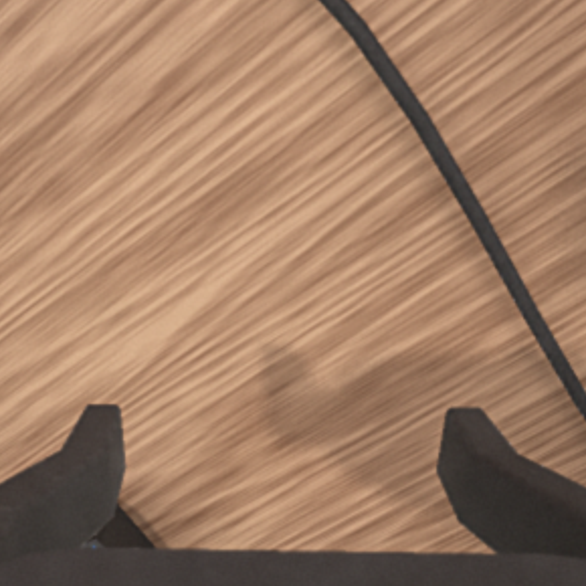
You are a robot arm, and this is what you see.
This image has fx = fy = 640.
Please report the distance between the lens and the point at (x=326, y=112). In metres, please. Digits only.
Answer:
0.193
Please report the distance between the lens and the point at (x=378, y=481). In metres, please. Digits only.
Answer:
0.252
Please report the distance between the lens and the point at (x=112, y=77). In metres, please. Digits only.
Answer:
0.185
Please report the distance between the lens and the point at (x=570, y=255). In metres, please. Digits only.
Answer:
0.218
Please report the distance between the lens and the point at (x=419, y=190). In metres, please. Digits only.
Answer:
0.205
